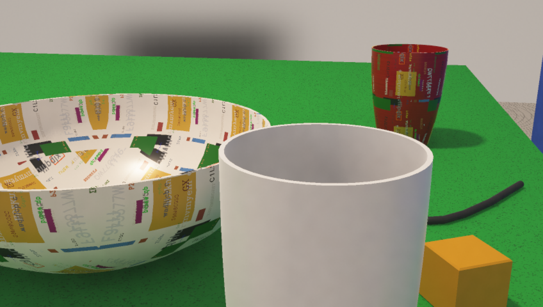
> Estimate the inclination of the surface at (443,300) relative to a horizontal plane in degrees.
90
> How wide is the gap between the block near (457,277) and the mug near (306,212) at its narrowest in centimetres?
4
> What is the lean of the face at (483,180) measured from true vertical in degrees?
90
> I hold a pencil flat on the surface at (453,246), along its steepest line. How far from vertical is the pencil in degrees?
90
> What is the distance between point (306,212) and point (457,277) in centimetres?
14
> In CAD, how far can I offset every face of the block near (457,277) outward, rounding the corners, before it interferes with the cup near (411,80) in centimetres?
29
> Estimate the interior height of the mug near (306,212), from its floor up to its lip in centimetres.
11
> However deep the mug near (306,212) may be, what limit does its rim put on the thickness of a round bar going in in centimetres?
9
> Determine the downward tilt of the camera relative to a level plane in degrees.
17
